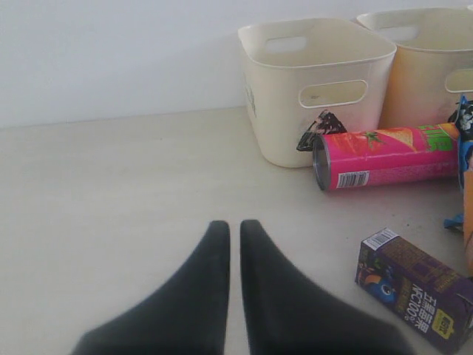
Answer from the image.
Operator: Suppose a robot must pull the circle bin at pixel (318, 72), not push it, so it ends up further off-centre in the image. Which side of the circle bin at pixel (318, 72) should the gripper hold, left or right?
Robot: right
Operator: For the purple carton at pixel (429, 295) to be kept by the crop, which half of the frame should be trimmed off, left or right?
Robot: left
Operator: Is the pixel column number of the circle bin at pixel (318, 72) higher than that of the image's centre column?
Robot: yes
